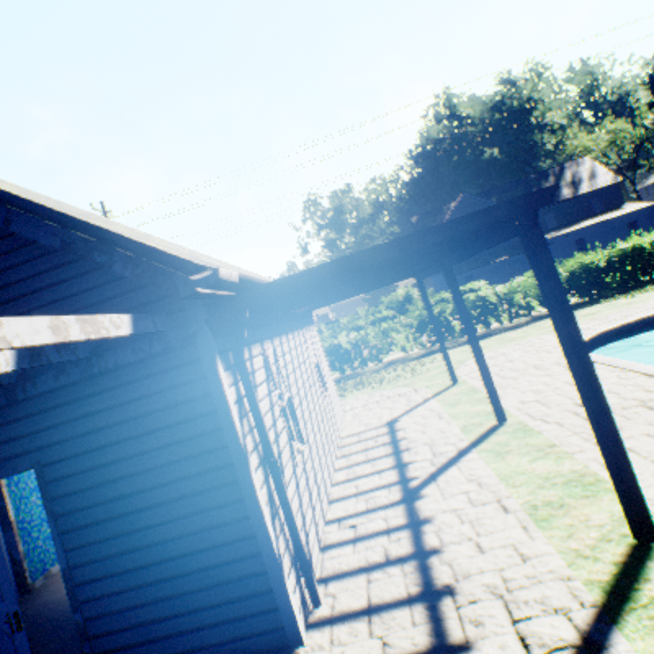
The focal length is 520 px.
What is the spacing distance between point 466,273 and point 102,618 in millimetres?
51943

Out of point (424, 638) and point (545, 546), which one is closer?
point (424, 638)

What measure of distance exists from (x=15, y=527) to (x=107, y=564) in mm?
4637

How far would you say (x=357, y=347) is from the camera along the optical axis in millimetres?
23468

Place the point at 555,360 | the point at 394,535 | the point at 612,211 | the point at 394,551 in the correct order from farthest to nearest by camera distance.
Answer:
the point at 612,211
the point at 555,360
the point at 394,535
the point at 394,551

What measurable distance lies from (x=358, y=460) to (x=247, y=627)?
535 centimetres

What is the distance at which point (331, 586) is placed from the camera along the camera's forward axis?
580cm

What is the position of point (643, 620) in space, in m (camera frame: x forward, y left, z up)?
(4.05, -2.18, -2.02)

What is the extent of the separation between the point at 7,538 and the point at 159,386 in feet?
19.1

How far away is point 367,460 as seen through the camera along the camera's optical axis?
9.96 m

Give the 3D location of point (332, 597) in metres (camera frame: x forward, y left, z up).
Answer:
(5.56, -0.03, -2.70)

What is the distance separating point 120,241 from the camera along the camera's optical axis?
4.38 metres

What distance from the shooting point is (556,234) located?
175 ft

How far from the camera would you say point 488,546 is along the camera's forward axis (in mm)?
5640

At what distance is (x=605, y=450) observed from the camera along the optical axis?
16.1 ft

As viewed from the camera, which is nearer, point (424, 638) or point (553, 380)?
point (424, 638)

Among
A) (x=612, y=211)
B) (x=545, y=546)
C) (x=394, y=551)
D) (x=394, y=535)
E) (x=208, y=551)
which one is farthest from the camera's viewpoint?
(x=612, y=211)

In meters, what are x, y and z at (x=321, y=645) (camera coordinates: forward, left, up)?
(4.84, 0.07, -2.75)

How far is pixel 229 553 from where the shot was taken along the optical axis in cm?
493

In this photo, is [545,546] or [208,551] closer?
[208,551]

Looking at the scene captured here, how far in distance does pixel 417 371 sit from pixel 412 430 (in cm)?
773

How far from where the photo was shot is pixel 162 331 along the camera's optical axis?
4.64 metres

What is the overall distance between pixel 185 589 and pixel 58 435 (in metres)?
1.88
